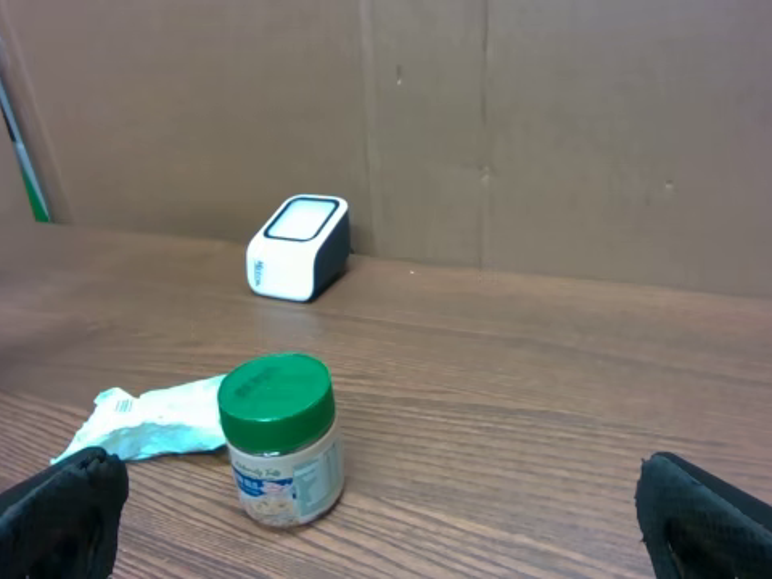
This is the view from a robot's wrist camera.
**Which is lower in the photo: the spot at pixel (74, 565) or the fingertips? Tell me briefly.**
In the photo, the spot at pixel (74, 565) appears lower than the fingertips.

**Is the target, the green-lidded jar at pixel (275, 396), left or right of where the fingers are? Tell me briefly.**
From what I can see, left.

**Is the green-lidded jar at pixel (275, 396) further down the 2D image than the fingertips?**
No.

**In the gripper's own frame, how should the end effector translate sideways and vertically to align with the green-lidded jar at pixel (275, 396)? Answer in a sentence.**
Move 66 mm to the left and 106 mm down.

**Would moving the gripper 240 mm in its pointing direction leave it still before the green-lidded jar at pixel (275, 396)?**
No

